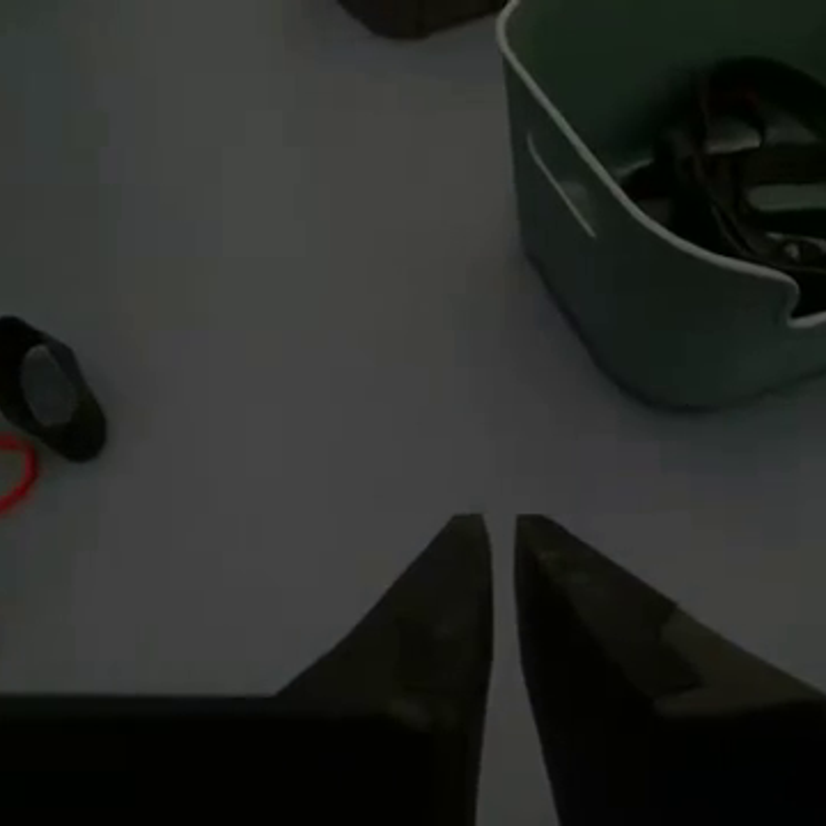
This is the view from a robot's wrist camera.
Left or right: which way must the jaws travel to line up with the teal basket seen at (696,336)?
The answer is right.
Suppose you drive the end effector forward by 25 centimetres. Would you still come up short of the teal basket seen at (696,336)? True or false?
false
